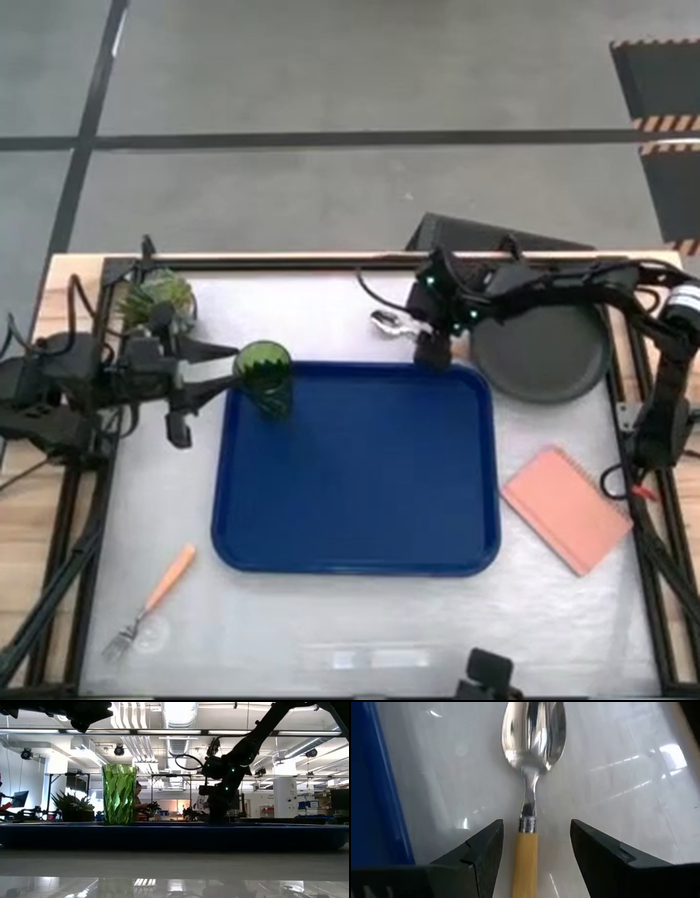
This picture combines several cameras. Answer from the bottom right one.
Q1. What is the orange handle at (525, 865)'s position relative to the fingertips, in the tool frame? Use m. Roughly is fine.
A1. left by 0.01 metres, down by 0.02 metres, back by 0.01 metres

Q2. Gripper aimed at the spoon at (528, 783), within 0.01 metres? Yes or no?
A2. no

